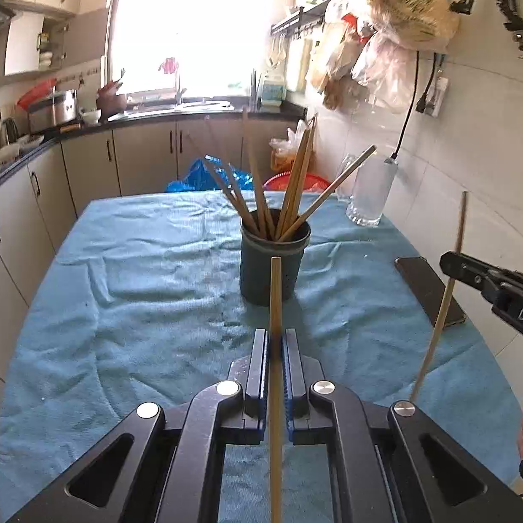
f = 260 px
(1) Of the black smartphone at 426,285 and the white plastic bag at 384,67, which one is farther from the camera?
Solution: The white plastic bag.
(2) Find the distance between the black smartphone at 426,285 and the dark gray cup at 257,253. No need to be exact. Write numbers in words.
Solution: Thirty-one centimetres.
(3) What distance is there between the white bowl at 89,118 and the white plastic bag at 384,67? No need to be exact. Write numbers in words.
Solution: One hundred fifty-six centimetres.
